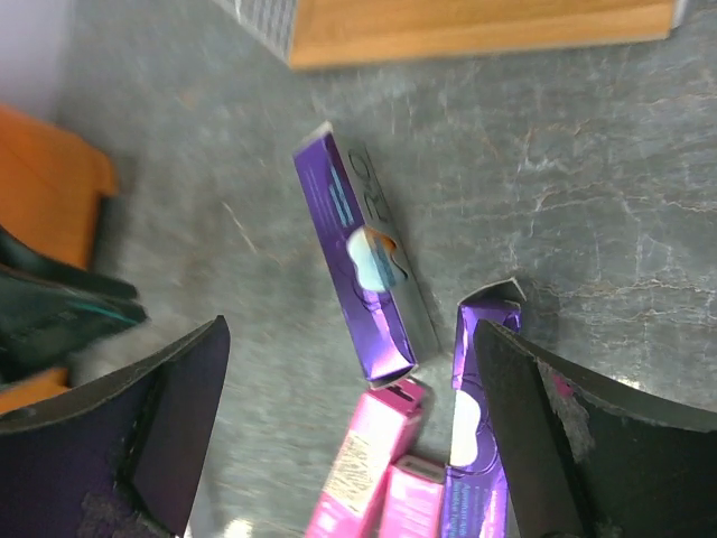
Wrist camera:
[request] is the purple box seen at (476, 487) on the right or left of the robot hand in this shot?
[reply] right
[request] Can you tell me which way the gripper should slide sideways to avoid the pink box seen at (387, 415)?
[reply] left
